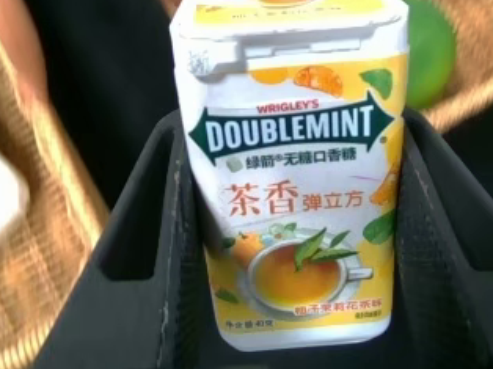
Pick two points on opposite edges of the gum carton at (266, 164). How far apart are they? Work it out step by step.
Actual size ≈ 4.1 cm
Edges: (190, 170), (401, 154)
Size in the image = √((401 - 190)² + (170 - 154)²) = 212 px
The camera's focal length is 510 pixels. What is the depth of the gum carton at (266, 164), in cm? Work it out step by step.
Depth = focal length × actual size / size in the image = 510 × 4.1 / 212 = 9.9 cm
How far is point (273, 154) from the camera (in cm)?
9.6
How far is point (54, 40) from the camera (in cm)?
29.7
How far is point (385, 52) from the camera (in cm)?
8.8
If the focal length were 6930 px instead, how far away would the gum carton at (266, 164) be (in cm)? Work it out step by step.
Depth = focal length × actual size / size in the image = 6930 × 4.1 / 212 = 134.0 cm
